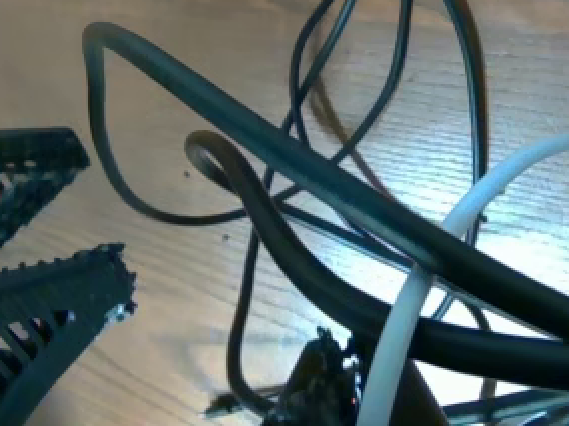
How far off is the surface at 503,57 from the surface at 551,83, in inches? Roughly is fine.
1
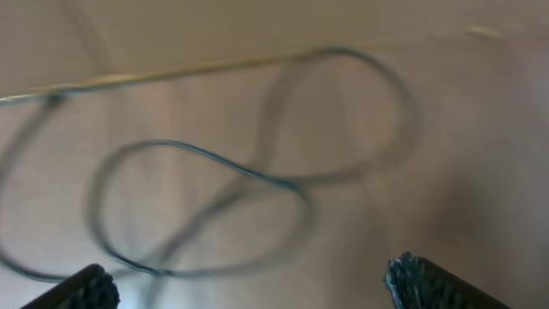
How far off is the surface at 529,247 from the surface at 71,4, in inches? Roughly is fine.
19
